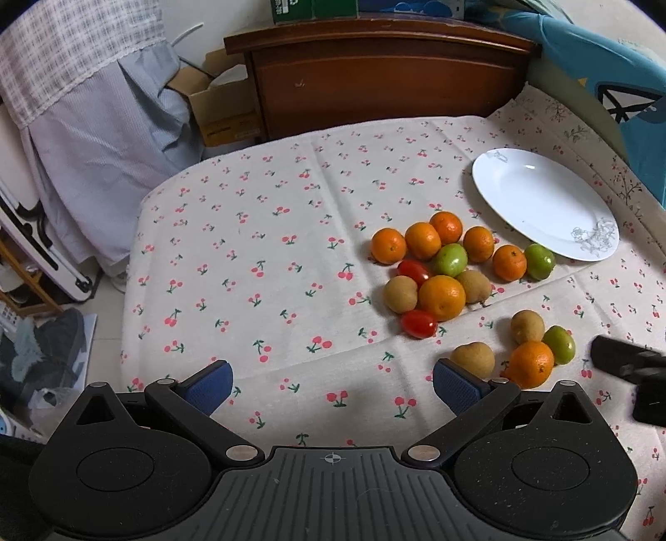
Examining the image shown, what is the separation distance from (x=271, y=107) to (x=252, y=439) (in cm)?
44.1

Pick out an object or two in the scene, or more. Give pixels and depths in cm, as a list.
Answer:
- white plate (541, 200): 30.0 cm
- green fruit (559, 344): 18.3 cm
- brown fruit (473, 360): 18.2 cm
- biggest orange (442, 298): 20.7 cm

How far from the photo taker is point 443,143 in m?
0.380

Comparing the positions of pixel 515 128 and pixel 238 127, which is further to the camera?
pixel 238 127

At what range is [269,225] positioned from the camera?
0.299m

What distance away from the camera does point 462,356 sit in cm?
18.7

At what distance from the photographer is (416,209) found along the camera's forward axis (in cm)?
30.1

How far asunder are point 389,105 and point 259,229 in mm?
309

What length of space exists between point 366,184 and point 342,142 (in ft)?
0.324

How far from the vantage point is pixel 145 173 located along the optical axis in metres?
0.490

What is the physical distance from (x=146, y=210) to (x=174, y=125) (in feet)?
0.901

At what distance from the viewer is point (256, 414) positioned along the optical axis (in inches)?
7.53

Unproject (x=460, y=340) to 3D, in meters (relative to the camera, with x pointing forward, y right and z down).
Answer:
(0.214, 0.094, 0.039)

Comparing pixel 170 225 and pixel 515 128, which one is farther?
pixel 515 128

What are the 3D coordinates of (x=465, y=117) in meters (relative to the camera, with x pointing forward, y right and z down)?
(0.415, 0.213, -0.274)

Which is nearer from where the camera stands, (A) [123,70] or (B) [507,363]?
(B) [507,363]

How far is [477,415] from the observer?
7.2cm

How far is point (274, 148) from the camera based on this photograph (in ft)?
1.264
